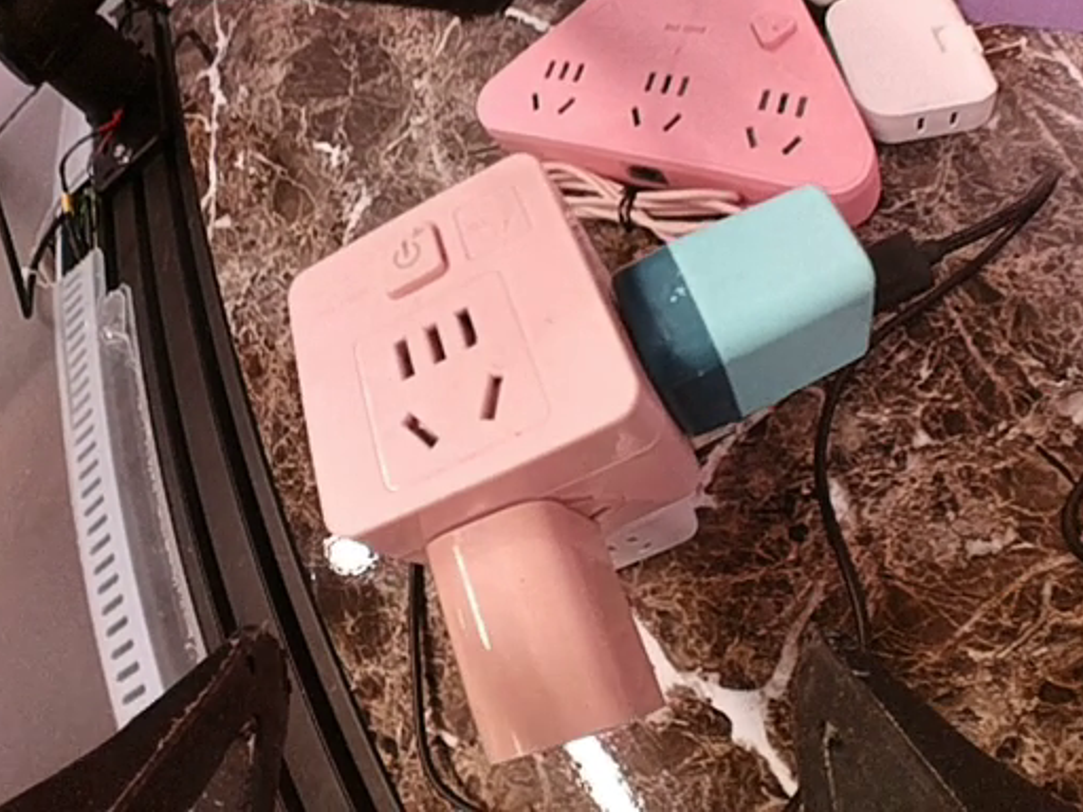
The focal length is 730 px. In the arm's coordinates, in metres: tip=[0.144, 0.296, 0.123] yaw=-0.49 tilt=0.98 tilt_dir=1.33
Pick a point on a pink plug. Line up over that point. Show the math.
Pink plug: pixel (491, 430)
Where the gripper would land: (585, 671)
Error right in the picture ≈ -0.009 m
Error up in the picture ≈ 0.038 m
Picture right, in the arm's axes = (cos(yaw), sin(yaw)) = (cos(-0.49), sin(-0.49)) = (0.882, -0.471)
Picture up, in the arm's axes = (-sin(yaw), cos(yaw)) = (0.471, 0.882)
Move = error right * picture right + error up * picture up = -0.009 * (0.882, -0.471) + 0.038 * (0.471, 0.882) = (0.010, 0.038) m
Target = tip + move = (0.144, 0.296) + (0.010, 0.038) = (0.154, 0.334) m
Distance to move = sqrt(0.010^2 + 0.038^2) = 0.039 m
Lined up already (within 0.02 m)? 0.039 >= 0.02, so no
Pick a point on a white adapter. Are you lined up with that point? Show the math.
White adapter: pixel (910, 56)
Where the gripper would land: (585, 671)
Error right in the picture ≈ 0.106 m
Error up in the picture ≈ 0.189 m
Picture right, in the arm's axes = (cos(yaw), sin(yaw)) = (cos(-0.49), sin(-0.49)) = (0.882, -0.471)
Picture up, in the arm's axes = (-sin(yaw), cos(yaw)) = (0.471, 0.882)
Move = error right * picture right + error up * picture up = 0.106 * (0.882, -0.471) + 0.189 * (0.471, 0.882) = (0.183, 0.117) m
Target = tip + move = (0.144, 0.296) + (0.183, 0.117) = (0.327, 0.413) m
Distance to move = sqrt(0.183^2 + 0.117^2) = 0.217 m
Lined up (within 0.02 m)? 0.217 >= 0.02, so no
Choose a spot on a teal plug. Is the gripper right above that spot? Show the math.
Teal plug: pixel (756, 305)
Where the gripper would land: (585, 671)
Error right in the picture ≈ 0.034 m
Error up in the picture ≈ 0.059 m
Picture right, in the arm's axes = (cos(yaw), sin(yaw)) = (cos(-0.49), sin(-0.49)) = (0.882, -0.471)
Picture up, in the arm's axes = (-sin(yaw), cos(yaw)) = (0.471, 0.882)
Move = error right * picture right + error up * picture up = 0.034 * (0.882, -0.471) + 0.059 * (0.471, 0.882) = (0.058, 0.036) m
Target = tip + move = (0.144, 0.296) + (0.058, 0.036) = (0.202, 0.332) m
Distance to move = sqrt(0.058^2 + 0.036^2) = 0.068 m
Lined up (within 0.02 m)? 0.068 >= 0.02, so no
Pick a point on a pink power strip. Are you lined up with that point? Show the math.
Pink power strip: pixel (694, 77)
Where the gripper would land: (585, 671)
Error right in the picture ≈ 0.026 m
Error up in the picture ≈ 0.181 m
Picture right, in the arm's axes = (cos(yaw), sin(yaw)) = (cos(-0.49), sin(-0.49)) = (0.882, -0.471)
Picture up, in the arm's axes = (-sin(yaw), cos(yaw)) = (0.471, 0.882)
Move = error right * picture right + error up * picture up = 0.026 * (0.882, -0.471) + 0.181 * (0.471, 0.882) = (0.108, 0.147) m
Target = tip + move = (0.144, 0.296) + (0.108, 0.147) = (0.252, 0.443) m
Distance to move = sqrt(0.108^2 + 0.147^2) = 0.182 m
Lined up (within 0.02 m)? 0.182 >= 0.02, so no
